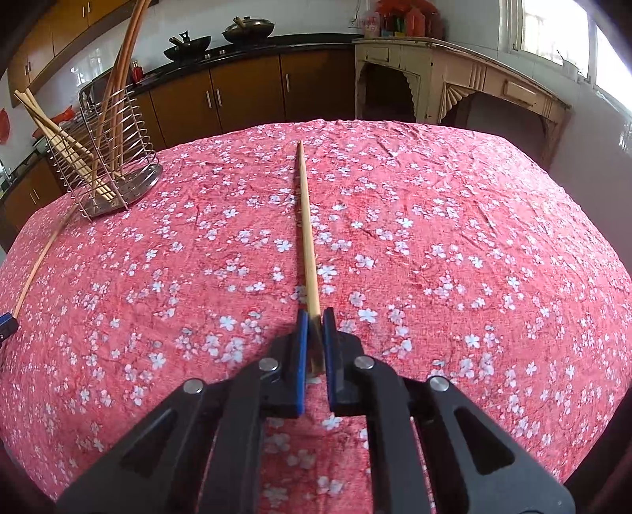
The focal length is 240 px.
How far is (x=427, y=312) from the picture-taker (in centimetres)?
12.9

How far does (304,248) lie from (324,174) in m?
0.103

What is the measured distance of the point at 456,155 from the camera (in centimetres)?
27.2

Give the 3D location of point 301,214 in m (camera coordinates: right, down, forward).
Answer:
(-0.011, -0.034, 0.187)

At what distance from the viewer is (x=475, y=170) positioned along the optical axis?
0.246 meters

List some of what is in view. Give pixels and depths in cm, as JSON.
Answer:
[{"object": "red cloth", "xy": [454, 237], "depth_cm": 16.8}, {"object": "chopstick", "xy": [306, 221], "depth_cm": 17.5}]

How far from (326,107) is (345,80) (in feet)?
0.654

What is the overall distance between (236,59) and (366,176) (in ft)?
4.026

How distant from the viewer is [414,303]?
0.133 m

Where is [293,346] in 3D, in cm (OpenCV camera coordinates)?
(-0.9, 3.5, 9.2)

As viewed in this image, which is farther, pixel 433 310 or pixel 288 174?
pixel 288 174

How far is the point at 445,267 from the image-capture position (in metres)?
0.150

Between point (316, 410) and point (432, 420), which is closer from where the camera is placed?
point (432, 420)

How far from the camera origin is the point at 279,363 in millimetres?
79

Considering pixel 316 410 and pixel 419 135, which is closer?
pixel 316 410

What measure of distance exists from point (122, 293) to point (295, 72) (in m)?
1.320

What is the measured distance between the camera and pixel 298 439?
0.295 feet

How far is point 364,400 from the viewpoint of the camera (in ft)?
0.218
